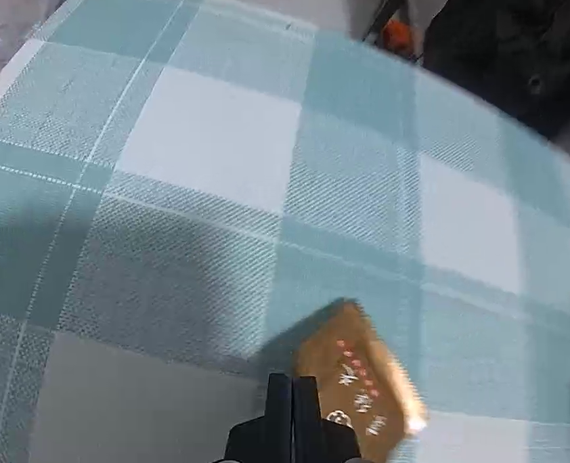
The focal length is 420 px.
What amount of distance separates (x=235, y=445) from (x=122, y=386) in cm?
5.9

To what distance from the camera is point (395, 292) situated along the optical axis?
0.176 meters

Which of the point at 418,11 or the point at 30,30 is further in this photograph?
the point at 418,11

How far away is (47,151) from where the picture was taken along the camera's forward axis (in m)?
0.152

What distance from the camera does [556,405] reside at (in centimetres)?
17.8

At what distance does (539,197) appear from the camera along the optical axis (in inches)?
9.87

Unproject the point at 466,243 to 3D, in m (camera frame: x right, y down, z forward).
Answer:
(0.095, 0.004, 0.205)

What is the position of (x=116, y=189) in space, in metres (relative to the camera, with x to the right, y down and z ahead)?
(-0.066, -0.018, 0.155)

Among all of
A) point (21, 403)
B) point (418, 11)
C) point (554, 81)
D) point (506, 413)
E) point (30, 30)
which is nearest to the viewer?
point (21, 403)

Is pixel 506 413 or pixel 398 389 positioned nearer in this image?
pixel 398 389

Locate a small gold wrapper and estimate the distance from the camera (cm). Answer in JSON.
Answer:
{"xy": [361, 390], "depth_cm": 13.0}

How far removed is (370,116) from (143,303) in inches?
6.14

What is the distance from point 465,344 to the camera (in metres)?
0.176

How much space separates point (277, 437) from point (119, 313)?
0.253 ft

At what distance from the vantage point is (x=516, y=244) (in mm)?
220

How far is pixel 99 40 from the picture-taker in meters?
0.189

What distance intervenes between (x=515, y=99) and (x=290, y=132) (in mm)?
316

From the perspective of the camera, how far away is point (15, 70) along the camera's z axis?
0.540 feet
